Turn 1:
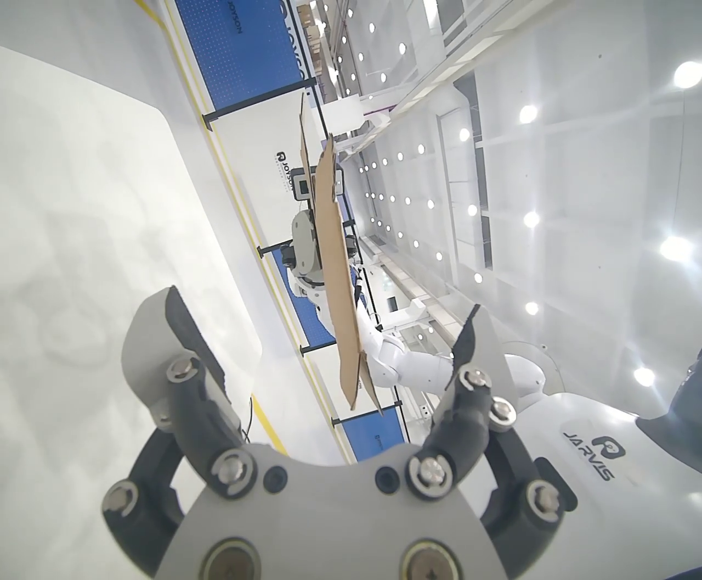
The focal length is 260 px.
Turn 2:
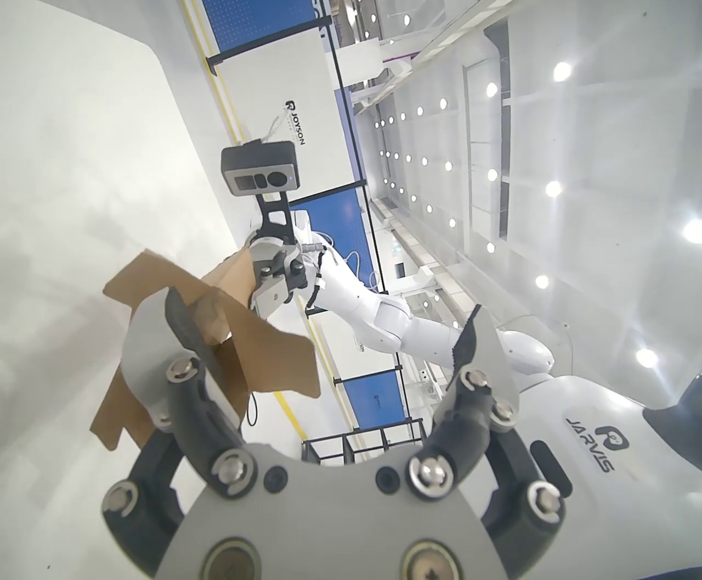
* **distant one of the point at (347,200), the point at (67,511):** point at (347,200)
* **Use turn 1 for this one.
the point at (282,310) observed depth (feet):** 11.3
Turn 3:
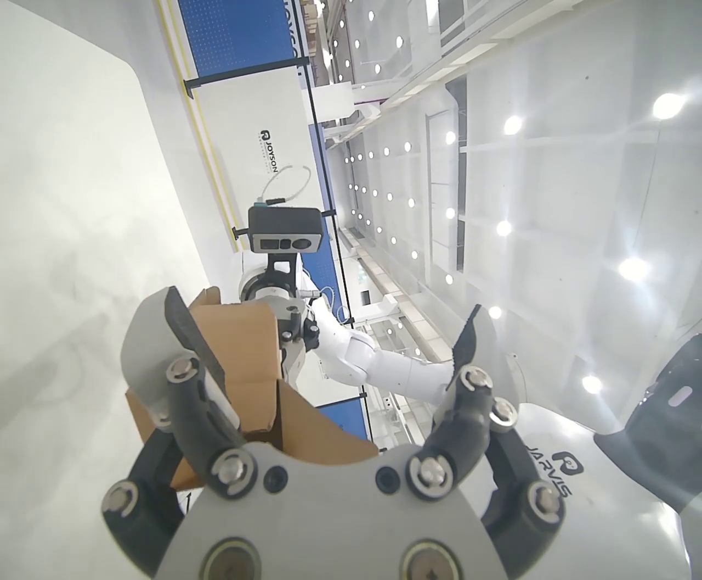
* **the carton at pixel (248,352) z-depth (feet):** 0.5
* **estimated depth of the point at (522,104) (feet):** 11.0
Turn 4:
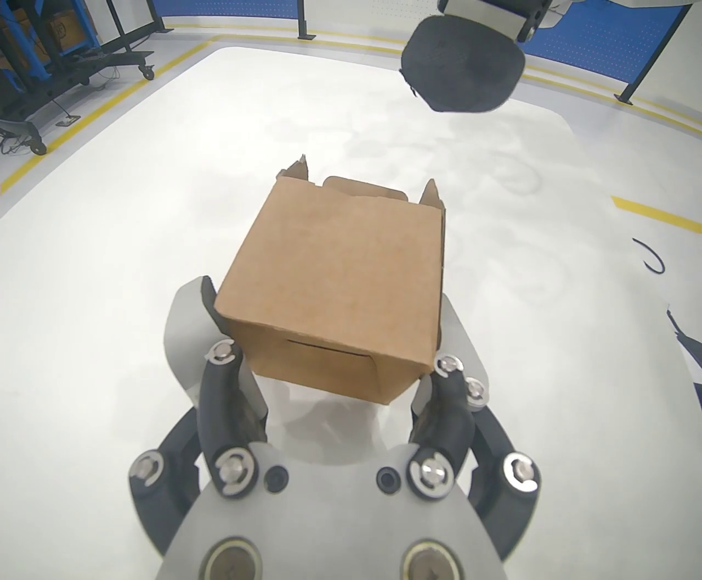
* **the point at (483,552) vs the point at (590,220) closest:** point at (483,552)
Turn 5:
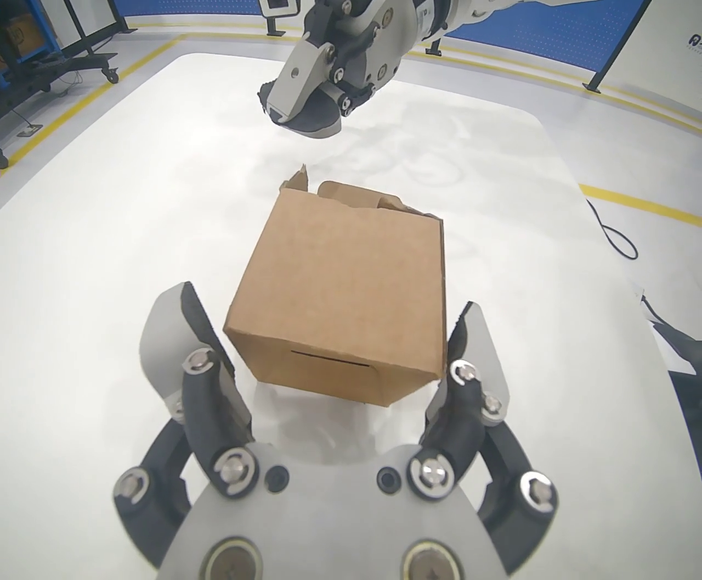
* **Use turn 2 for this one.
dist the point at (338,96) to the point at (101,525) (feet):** 10.4
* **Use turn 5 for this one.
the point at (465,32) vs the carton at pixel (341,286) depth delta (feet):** 6.6
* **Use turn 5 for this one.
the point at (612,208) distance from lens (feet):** 4.2
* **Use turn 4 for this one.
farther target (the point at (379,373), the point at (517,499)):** point at (379,373)
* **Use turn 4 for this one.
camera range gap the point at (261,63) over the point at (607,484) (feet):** 0.9
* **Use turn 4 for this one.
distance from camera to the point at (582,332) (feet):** 0.6
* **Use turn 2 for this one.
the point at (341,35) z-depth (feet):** 15.4
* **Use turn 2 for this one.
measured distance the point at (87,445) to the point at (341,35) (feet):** 22.1
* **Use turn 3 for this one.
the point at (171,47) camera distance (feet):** 7.1
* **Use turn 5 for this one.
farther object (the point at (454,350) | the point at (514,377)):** point at (514,377)
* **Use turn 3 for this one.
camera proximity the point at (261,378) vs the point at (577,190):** point at (261,378)
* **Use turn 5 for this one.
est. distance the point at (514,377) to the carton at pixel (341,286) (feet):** 0.5
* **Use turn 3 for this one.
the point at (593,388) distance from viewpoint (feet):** 11.1
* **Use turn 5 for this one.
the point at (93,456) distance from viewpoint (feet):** 0.4
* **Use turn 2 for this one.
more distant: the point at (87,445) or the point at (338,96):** point at (338,96)
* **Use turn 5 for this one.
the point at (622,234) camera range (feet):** 3.9
